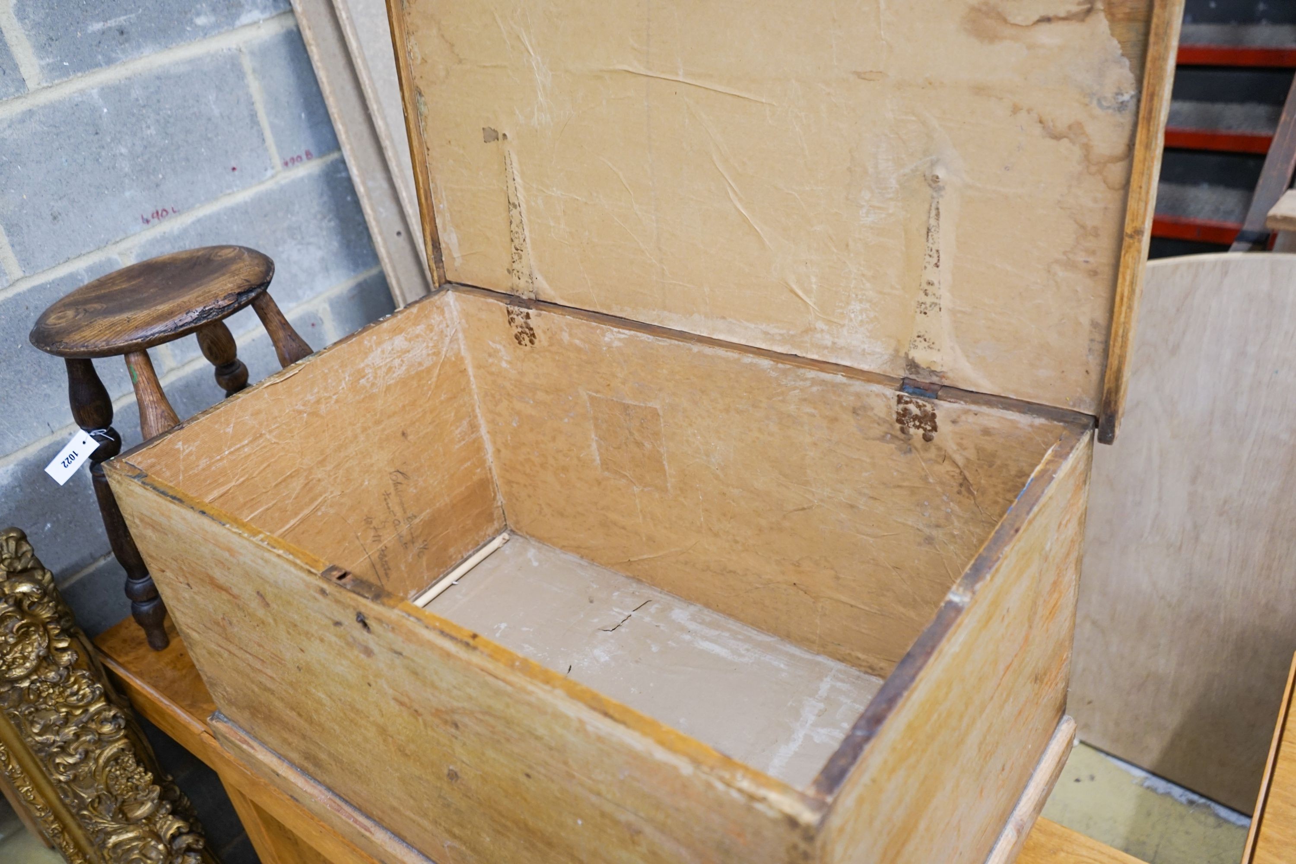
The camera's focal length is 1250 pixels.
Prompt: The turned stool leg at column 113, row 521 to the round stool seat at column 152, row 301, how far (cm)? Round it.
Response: 27

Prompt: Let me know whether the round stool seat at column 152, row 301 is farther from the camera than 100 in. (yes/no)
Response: no

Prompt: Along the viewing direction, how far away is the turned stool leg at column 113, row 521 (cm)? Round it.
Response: 150

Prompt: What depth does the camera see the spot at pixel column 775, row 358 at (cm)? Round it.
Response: 140

